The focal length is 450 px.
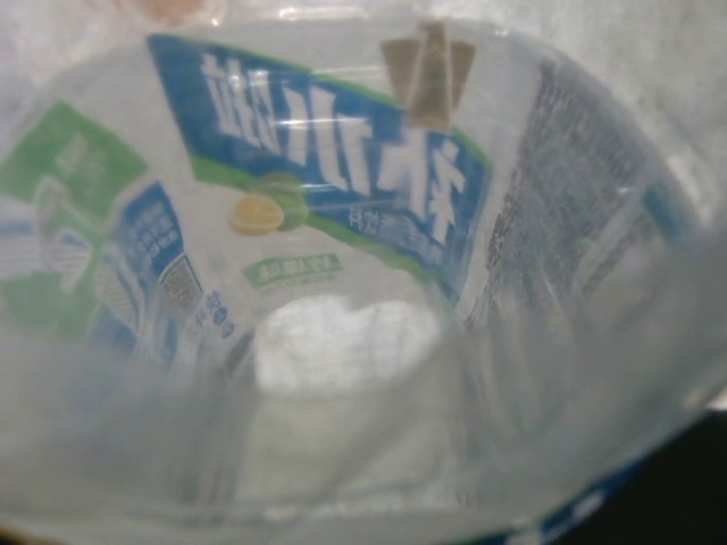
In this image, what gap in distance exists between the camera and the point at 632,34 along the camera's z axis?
0.753 feet

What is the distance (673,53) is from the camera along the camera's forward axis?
0.726 ft

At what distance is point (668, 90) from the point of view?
21.6cm

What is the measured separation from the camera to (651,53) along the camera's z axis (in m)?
0.224

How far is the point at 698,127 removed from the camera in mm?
208

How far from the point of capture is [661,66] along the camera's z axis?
0.724 ft

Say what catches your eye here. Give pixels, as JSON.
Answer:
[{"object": "clear bottle", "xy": [341, 227]}]
